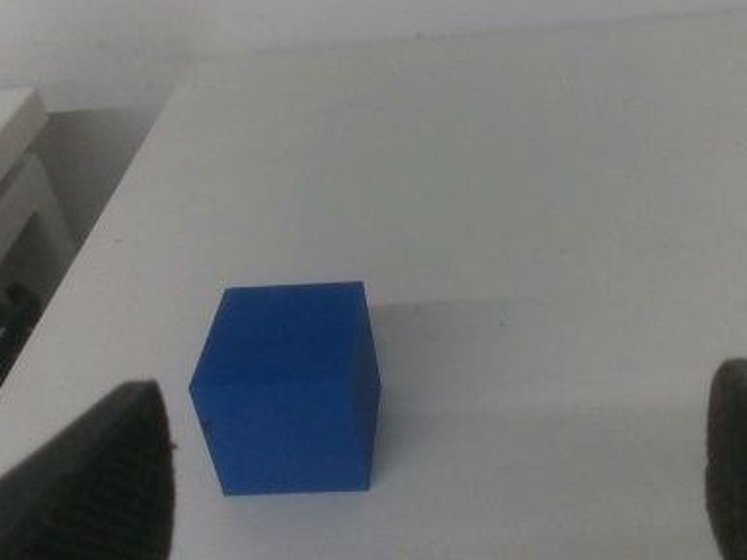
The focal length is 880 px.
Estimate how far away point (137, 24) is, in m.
0.603
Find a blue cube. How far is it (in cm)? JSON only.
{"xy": [287, 377], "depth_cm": 25.2}
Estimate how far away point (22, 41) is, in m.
0.611
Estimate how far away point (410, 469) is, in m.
0.289
